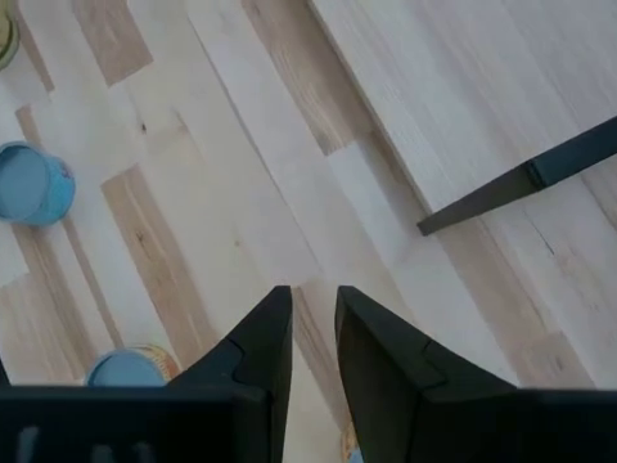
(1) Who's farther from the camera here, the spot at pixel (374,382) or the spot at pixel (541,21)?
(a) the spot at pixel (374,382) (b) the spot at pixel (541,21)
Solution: (b)
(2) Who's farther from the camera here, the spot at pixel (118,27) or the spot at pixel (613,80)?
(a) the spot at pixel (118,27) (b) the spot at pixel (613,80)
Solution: (a)
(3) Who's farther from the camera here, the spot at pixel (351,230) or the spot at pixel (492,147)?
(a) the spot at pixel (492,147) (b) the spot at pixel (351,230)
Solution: (b)
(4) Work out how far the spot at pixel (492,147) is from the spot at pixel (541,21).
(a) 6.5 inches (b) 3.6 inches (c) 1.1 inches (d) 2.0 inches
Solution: (b)
